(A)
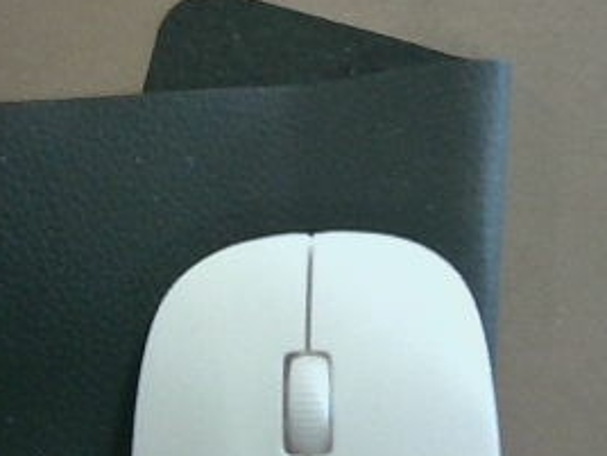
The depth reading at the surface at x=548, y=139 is 7.7 in.
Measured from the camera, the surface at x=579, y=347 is 7.6 in away.
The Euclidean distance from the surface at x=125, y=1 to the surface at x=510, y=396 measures 3.9 in.
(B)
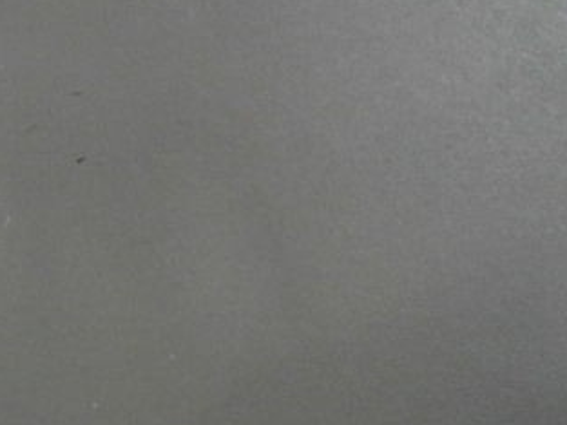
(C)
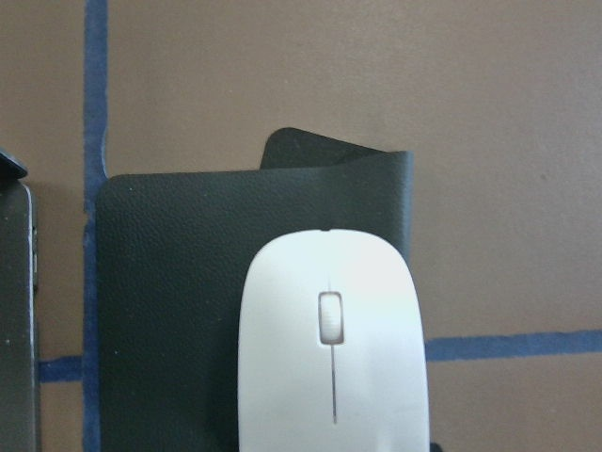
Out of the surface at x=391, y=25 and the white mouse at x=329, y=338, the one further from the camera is the surface at x=391, y=25.
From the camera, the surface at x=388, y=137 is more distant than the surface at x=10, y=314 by 1.2 in.
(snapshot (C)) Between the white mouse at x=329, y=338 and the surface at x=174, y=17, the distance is 5.9 in.
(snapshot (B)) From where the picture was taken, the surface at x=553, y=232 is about 8.0 in away.
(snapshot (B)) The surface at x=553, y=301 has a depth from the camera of 7.8 in.
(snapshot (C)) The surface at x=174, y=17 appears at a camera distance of 7.5 in.
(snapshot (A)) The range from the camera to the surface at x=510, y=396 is 7.5 in.
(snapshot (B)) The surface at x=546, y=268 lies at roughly 7.9 in from the camera.
